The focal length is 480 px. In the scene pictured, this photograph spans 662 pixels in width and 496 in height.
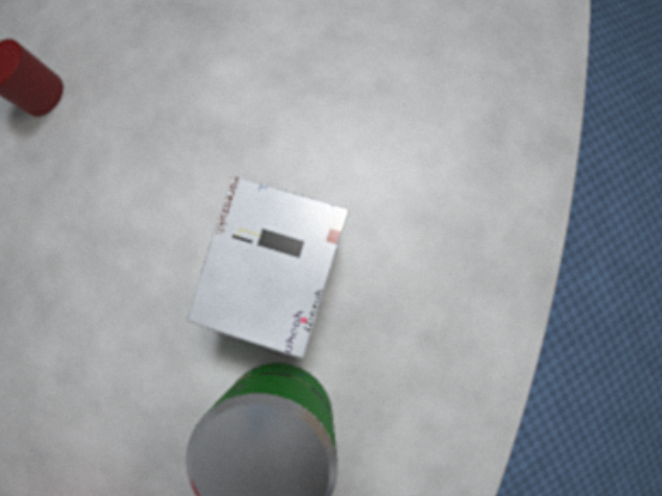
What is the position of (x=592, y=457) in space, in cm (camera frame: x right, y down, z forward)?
(64.1, 49.1, 97.3)

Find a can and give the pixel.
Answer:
(265, 452)

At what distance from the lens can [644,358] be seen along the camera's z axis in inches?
39.30

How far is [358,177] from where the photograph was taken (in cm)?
33.1

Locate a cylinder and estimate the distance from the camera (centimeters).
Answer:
(21, 77), 27.6 centimeters

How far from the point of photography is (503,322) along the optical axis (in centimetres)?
32.4

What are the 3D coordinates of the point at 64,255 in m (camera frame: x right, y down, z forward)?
(-0.198, 0.002, 0.322)

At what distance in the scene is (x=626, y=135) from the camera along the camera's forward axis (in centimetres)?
105.0

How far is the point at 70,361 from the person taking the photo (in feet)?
1.03

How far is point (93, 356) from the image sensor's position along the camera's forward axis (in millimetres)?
315

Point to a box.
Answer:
[267,265]

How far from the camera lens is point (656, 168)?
1.04 meters

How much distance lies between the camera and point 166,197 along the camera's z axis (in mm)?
327
